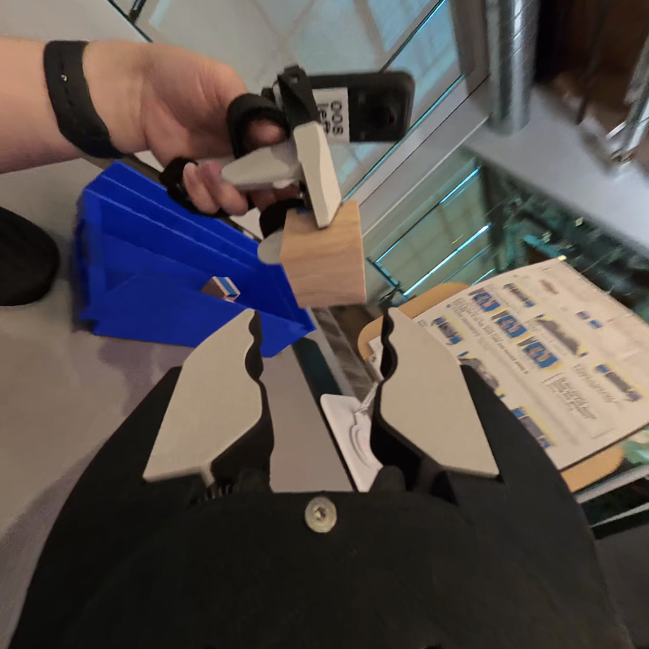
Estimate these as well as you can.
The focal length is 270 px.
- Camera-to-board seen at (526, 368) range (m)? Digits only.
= 0.4
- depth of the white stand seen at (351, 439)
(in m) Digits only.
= 0.5
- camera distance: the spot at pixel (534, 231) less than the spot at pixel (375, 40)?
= No.
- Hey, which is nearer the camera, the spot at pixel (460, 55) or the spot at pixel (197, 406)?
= spot at pixel (197, 406)
